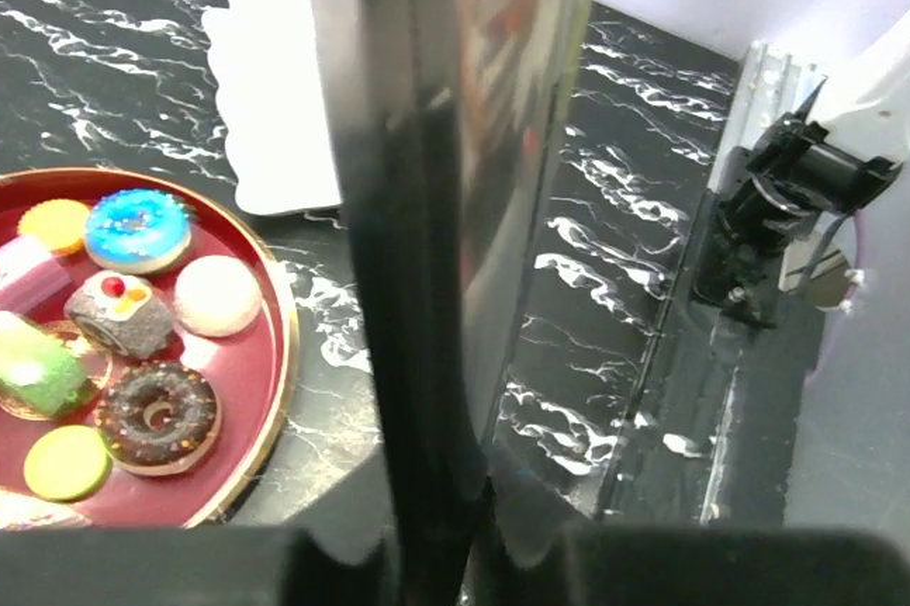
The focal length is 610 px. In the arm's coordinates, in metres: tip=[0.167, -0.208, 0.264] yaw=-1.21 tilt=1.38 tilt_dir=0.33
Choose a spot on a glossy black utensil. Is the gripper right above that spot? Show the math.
Glossy black utensil: at (424, 256)
Where the gripper would land: (382, 545)
Gap right in the image ≈ -0.015 m, ignoring height (the point only appears right of the landing spot because of the viewpoint)
Gap up in the image ≈ -0.024 m, ignoring height (the point only appears above the landing spot because of the viewpoint)
Image right, in the arm's axes = (cos(yaw), sin(yaw)) = (cos(-1.21), sin(-1.21)) = (0.353, -0.936)
Image up, in the arm's axes = (-sin(yaw), cos(yaw)) = (0.936, 0.353)
Move = gap right × image right + gap up × image up = -0.015 × (0.353, -0.936) + (-0.024) × (0.936, 0.353) = (-0.028, 0.006) m
Target = tip + move = (0.167, -0.208) + (-0.028, 0.006) = (0.139, -0.202) m
Length of the move = √((-0.028)² + 0.006²) = 0.029 m
Lined up (within 0.02 m)? 0.029 ≥ 0.02, so no
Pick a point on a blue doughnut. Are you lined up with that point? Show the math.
Blue doughnut: at (137, 228)
Where the gripper would land: (382, 545)
Gap right in the image ≈ -0.180 m
Gap up in the image ≈ 0.197 m
Image right, in the arm's axes = (cos(yaw), sin(yaw)) = (cos(-1.21), sin(-1.21)) = (0.353, -0.936)
Image up, in the arm's axes = (-sin(yaw), cos(yaw)) = (0.936, 0.353)
Move = gap right × image right + gap up × image up = -0.180 × (0.353, -0.936) + 0.197 × (0.936, 0.353) = (0.121, 0.238) m
Target = tip + move = (0.167, -0.208) + (0.121, 0.238) = (0.288, 0.030) m
Length of the move = √(0.121² + 0.238²) = 0.267 m
Lined up (within 0.02 m)? 0.267 ≥ 0.02, so no
